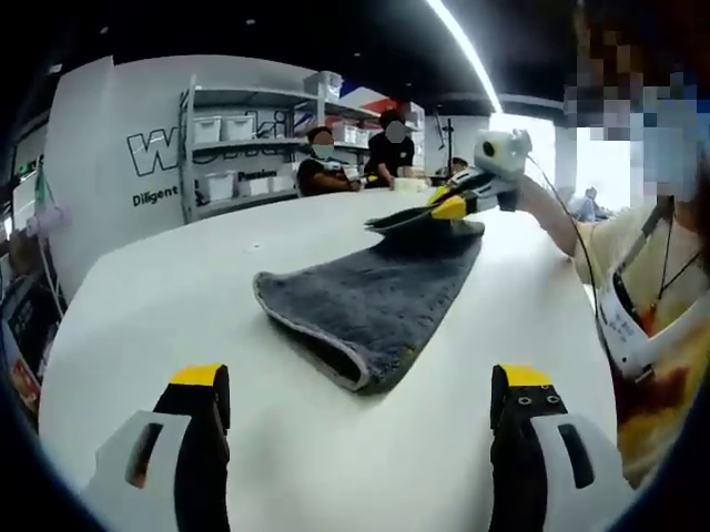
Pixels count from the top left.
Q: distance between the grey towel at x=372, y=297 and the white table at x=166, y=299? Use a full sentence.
The vector from the grey towel at x=372, y=297 to the white table at x=166, y=299 has a length of 28.8 centimeters.

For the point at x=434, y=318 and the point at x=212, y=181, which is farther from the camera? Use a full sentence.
Seen from the camera, of the point at x=434, y=318 and the point at x=212, y=181 the further one is the point at x=212, y=181.

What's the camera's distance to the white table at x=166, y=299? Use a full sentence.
The camera sees the white table at x=166, y=299 at a depth of 25.1 centimeters.

